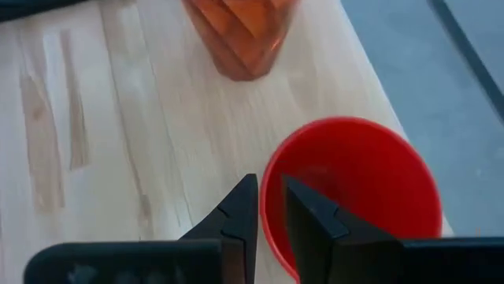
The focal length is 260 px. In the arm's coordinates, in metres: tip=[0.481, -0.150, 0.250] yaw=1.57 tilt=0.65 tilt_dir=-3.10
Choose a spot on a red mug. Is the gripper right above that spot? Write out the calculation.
Red mug: at (354, 189)
Where the gripper would land: (264, 207)
Offset right in the picture ≈ 0.057 m
Offset up in the picture ≈ 0.005 m
Picture right, in the arm's axes = (cos(yaw), sin(yaw)) = (cos(1.57), sin(1.57)) = (0.001, 1.000)
Picture up, in the arm's axes = (-sin(yaw), cos(yaw)) = (-1.000, 0.001)
Move = offset right × picture right + offset up × picture up = 0.057 × (0.001, 1.000) + 0.005 × (-1.000, 0.001) = (-0.005, 0.057) m
Goal = tip + move = (0.481, -0.150) + (-0.005, 0.057) = (0.476, -0.093) m
Distance to move = √((-0.005)² + 0.057²) = 0.057 m
Lined up (within 0.02 m)? 0.057 ≥ 0.02, so no
